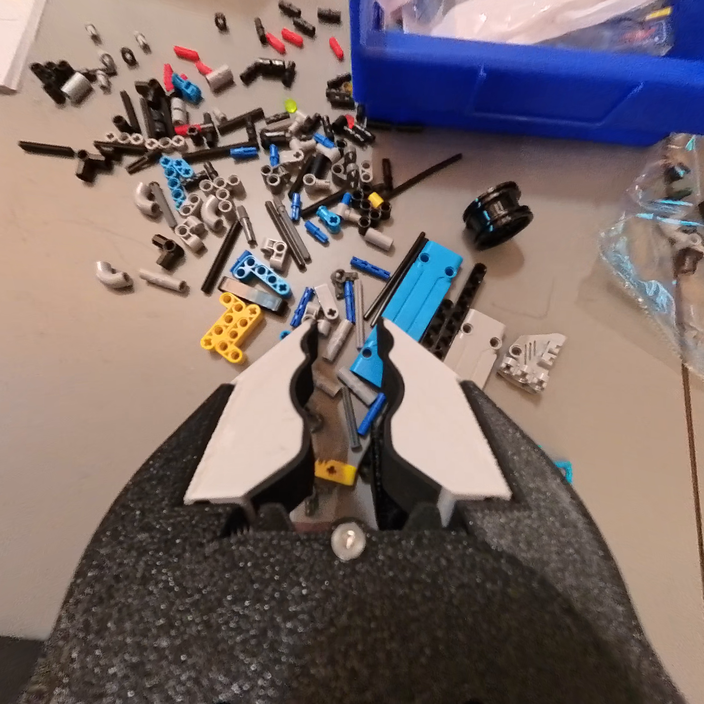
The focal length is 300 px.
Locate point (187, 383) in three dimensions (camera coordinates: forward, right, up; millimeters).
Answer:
(159, -88, -17)

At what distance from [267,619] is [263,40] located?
0.301m

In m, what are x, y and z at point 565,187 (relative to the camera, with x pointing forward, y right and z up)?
(0.188, 0.135, 0.105)

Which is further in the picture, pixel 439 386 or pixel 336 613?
pixel 439 386

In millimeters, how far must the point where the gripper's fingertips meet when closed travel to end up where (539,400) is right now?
112

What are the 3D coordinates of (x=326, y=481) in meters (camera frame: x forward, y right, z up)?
(0.151, -0.013, -0.066)

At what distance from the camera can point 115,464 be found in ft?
0.491

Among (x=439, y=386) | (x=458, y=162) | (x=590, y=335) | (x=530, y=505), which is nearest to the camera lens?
(x=530, y=505)

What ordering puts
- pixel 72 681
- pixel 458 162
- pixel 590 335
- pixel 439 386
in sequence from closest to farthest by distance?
pixel 72 681 → pixel 439 386 → pixel 590 335 → pixel 458 162

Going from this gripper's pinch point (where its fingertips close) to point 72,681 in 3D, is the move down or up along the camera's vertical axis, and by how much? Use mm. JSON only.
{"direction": "down", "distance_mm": 58}

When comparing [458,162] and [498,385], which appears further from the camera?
[458,162]

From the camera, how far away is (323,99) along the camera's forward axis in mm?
196

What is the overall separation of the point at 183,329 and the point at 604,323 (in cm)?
23.9

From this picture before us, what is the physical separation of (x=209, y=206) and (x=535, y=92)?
184 millimetres

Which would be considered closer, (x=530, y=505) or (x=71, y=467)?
(x=530, y=505)

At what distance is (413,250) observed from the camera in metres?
0.173

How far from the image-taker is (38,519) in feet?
0.471

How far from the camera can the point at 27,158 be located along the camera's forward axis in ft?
0.596

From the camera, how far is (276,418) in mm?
81

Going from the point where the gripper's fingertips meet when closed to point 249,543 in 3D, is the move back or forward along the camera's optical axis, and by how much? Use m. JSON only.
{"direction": "back", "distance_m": 0.101}

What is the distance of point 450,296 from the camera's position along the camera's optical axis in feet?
0.563

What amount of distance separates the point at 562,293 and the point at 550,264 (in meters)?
0.019

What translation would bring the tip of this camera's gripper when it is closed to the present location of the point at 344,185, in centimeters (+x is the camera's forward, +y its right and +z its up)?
(2.9, -0.4, 8.7)

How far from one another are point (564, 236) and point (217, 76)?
24.1cm

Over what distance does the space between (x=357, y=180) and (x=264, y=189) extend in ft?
0.189

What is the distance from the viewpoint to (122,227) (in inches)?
6.89

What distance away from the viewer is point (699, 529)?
0.151 m
